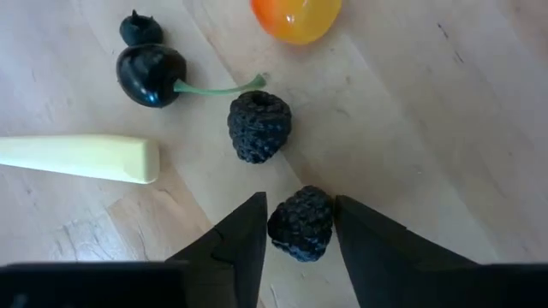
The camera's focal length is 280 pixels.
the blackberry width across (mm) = 21
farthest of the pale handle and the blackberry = pale handle
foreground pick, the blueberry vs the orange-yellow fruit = orange-yellow fruit
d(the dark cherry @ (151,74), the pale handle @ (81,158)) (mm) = 51
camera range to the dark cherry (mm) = 101
